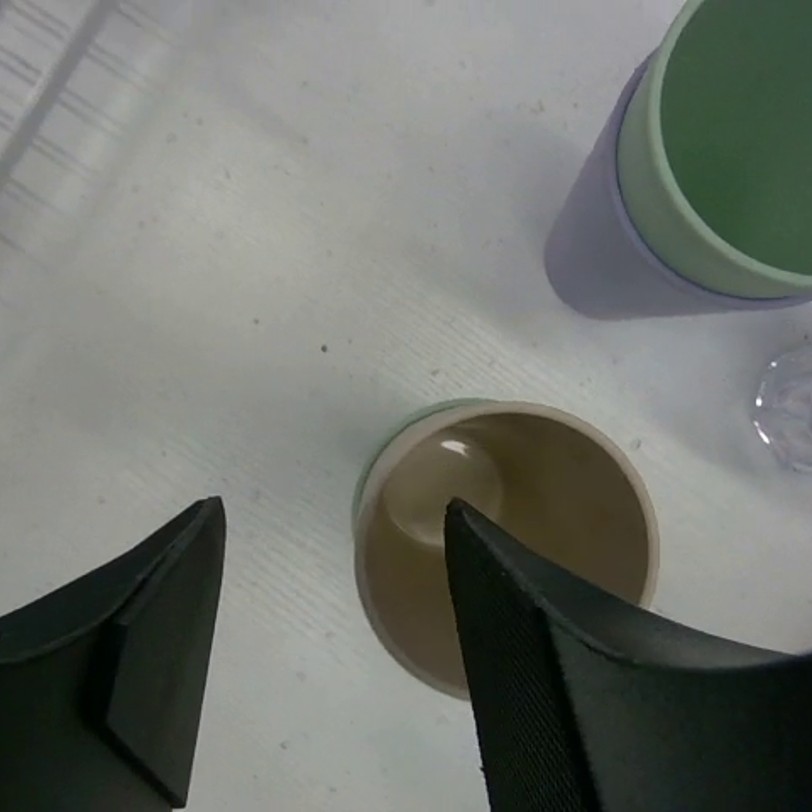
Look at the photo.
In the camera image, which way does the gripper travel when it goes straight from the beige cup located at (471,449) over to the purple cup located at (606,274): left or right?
right
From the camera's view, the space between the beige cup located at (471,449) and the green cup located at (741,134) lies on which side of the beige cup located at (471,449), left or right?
right
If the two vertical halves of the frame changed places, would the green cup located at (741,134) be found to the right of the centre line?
no
